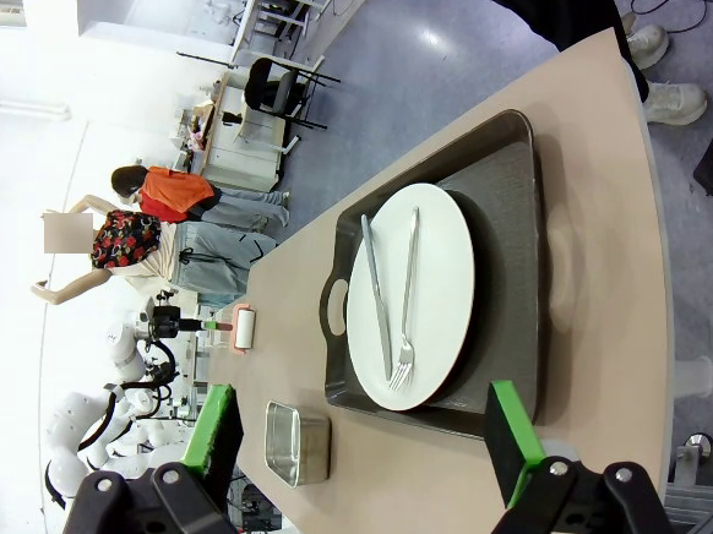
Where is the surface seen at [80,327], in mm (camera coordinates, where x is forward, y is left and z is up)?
(3583, 2591, -551)

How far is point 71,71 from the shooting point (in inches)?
145.80

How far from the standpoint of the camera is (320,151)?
11.764 ft

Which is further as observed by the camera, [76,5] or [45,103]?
[45,103]

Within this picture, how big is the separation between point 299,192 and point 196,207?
1.075 meters

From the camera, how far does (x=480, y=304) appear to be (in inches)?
16.37

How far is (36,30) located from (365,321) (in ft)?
15.749

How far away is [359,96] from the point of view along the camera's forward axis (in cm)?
303.3

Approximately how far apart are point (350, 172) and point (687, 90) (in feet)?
7.444

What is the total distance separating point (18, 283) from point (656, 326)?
15.399 feet

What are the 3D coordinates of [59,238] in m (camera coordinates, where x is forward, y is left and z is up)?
(1.697, 1.344, 0.136)

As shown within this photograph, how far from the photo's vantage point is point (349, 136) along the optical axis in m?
3.062

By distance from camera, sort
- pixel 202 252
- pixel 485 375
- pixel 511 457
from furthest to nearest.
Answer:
1. pixel 202 252
2. pixel 485 375
3. pixel 511 457

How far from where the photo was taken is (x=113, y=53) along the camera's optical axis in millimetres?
3638

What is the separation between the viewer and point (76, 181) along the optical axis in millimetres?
4019

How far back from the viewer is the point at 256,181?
432.9 cm

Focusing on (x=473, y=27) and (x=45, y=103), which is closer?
(x=473, y=27)

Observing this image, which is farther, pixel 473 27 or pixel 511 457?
pixel 473 27

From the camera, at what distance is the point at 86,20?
336.7cm

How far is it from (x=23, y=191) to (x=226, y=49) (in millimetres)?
2590

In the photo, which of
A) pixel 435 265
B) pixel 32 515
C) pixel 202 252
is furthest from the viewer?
pixel 32 515

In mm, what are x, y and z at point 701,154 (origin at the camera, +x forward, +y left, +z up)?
(893, -904, 303)
